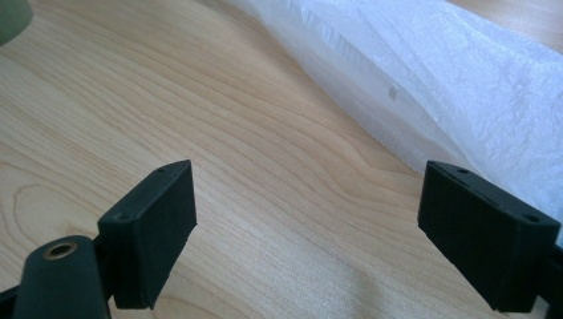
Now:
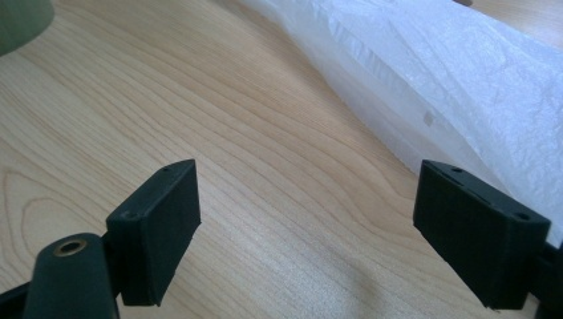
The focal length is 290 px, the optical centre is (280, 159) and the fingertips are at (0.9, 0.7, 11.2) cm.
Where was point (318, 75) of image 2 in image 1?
[293, 61]
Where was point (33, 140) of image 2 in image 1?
[20, 132]
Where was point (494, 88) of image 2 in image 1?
[458, 68]
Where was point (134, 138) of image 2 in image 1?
[120, 127]
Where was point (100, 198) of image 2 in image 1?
[89, 182]
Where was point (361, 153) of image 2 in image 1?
[336, 131]
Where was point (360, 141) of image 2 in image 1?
[335, 121]
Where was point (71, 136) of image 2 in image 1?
[57, 127]
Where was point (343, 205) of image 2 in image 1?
[319, 177]
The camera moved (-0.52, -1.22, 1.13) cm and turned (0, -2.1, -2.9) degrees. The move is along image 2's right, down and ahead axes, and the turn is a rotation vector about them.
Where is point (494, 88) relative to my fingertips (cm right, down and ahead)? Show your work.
Match in image 1: (458, 68)
Lens distortion: small, but the point shifts too little to triangulate reliably
Estimated depth ≈ 21.6 cm
Right of the camera ≈ 16.1 cm
Down from the camera ≈ -5.3 cm
From the fingertips = (right, down, depth) - fingertips = (16.1, -5.3, 21.6) - (0.9, 0.7, 11.2) = (15.2, -6.0, 10.4) cm
If I closed now, would that point be between the fingertips? no
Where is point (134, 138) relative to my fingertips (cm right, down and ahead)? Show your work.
Match in image 1: (120, 127)
Lens distortion: small
Without the rotation = (120, 127) rotated by (0, 2.1, 2.9) degrees = (135, 120)
Shift in y = 120 - 138 = -18 px
Pixels from centre = 120 - 159 = -39 px
Depth = (focal length * move down - pixels from centre * move ahead) / shift = (290 * (-1.22) - (-39) * 1.13) / (-18) = (-353.8 - (-44.07)) / (-18) = -309.73 / (-18) = 17.2 cm
Right of the camera = (x - centre x) * depth / focal length = (134 - 280) * 17.2 / 290 = -8.7 cm
Down from the camera = (y - centre y) * depth / focal length = (138 - 159) * 17.2 / 290 = -1.2 cm
From the fingertips = (right, down, depth) - fingertips = (-8.7, -1.2, 17.2) - (0.9, 0.7, 11.2) = (-9.6, -1.9, 6.0) cm
If I closed now, would that point be between the fingertips? no
